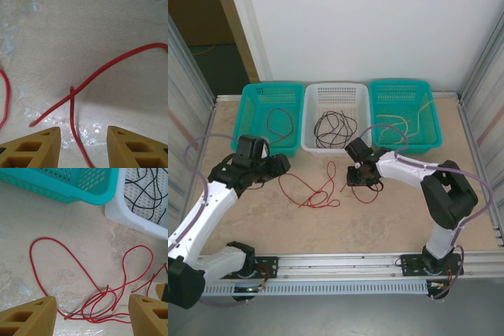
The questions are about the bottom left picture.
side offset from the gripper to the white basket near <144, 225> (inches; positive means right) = 3
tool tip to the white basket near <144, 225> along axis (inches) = 6
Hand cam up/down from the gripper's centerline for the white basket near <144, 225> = up
